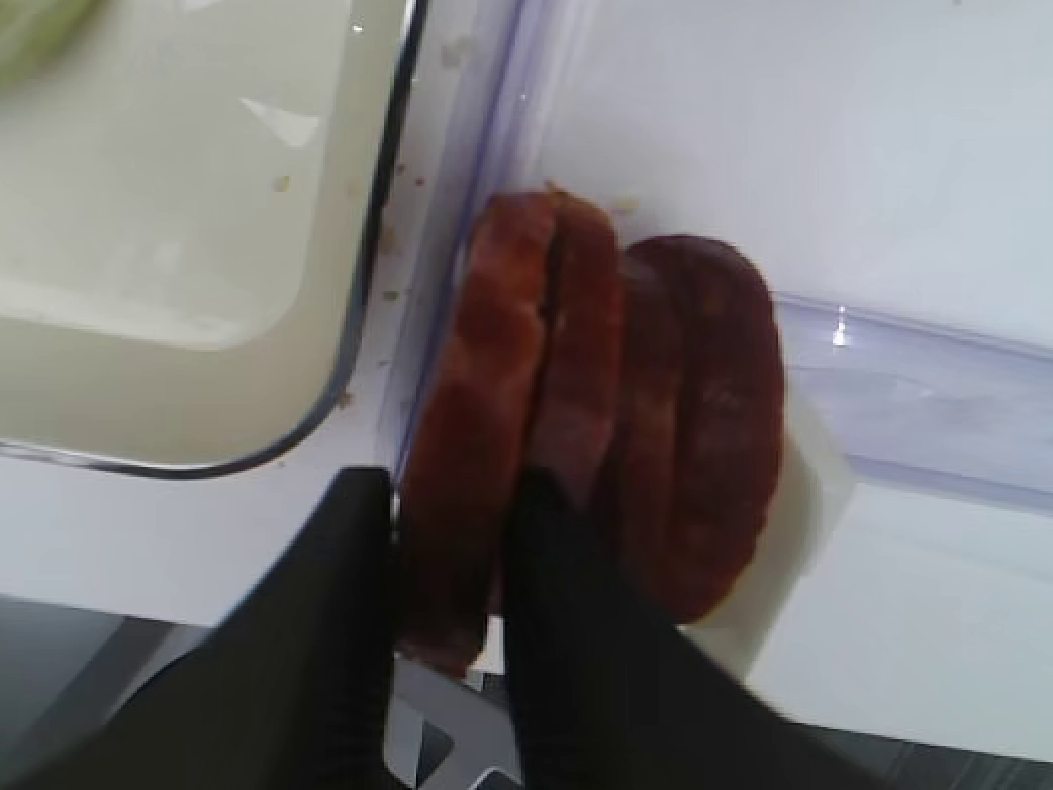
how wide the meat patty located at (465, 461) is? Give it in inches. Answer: 0.5 inches wide.
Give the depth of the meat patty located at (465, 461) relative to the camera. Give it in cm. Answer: Somewhere near 10.7 centimetres.
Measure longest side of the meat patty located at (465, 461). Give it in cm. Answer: That's around 5.7 centimetres.
